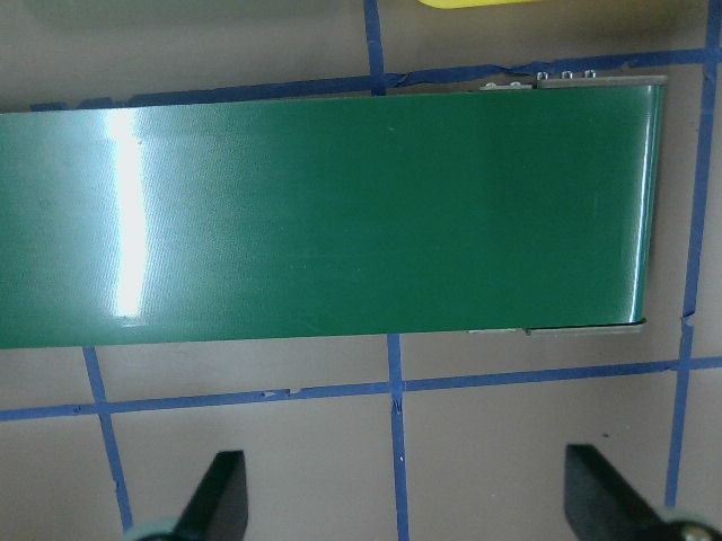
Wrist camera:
Taking 700 mm as the threshold, is point <570, 267> beyond it from the camera?

No

Taking 200 mm as the threshold, is point <377, 219> beyond it from the camera?

Yes

Taking 300 mm as the threshold, is point <412, 406> beyond it from the camera?

Yes

Taking 800 mm as the threshold, is point <20, 455> beyond it from the camera?

No

Taking 100 mm as the threshold, is point <438, 102> beyond it from the camera?

Yes

Taking 300 mm as the threshold, is point <689, 396> beyond it from the camera?

Yes

Find the depth of point <89, 77>. Use mm.

Maybe 366 mm.

